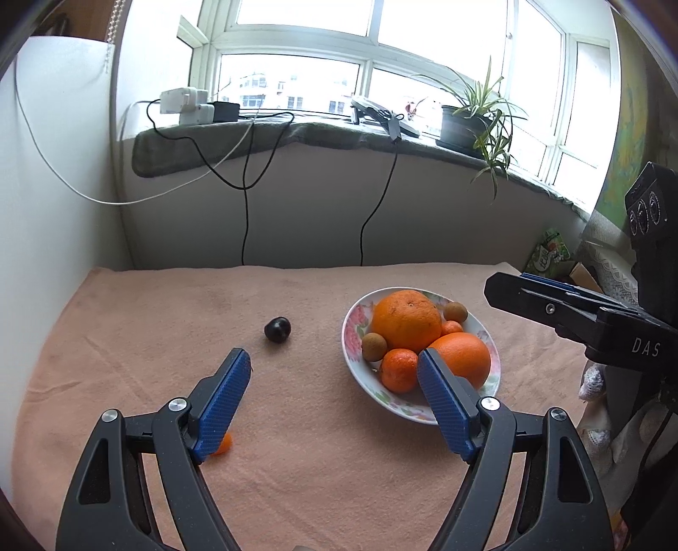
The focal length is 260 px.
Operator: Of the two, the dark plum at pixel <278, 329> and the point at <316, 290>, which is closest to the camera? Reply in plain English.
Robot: Of the dark plum at pixel <278, 329> and the point at <316, 290>, the camera is closer to the dark plum at pixel <278, 329>.
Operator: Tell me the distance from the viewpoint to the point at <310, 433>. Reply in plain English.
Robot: Relative to the camera, the point at <310, 433> sits at a depth of 191 mm.
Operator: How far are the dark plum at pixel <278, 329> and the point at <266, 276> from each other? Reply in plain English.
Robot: The distance from the dark plum at pixel <278, 329> to the point at <266, 276> is 115 mm.
